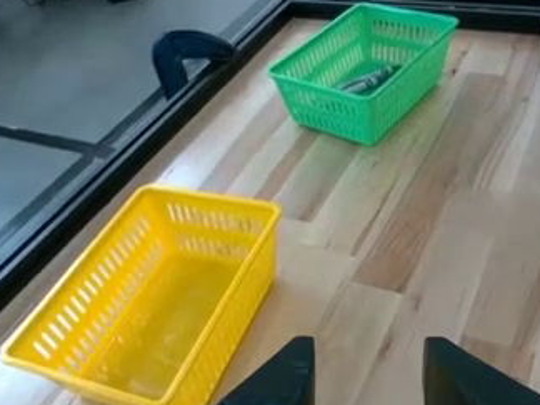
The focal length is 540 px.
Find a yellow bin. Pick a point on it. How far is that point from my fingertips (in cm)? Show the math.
Where the fingertips would meet: pixel (375, 365), depth ≈ 11.0 cm
Yellow bin: pixel (130, 334), depth ≈ 36.4 cm
Forward = object depth − fingertip depth = 36.4 − 11.0 = 25.4 cm
Right of the fingertips ≈ -14.1 cm
Down from the fingertips ≈ 2.3 cm
Distance = √(forward² + right² + down²) = √(25.4² + (-14.1)² + 2.3²) = 29.1 cm
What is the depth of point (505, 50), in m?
0.55
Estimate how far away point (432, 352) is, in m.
0.10
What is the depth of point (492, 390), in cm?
7.9
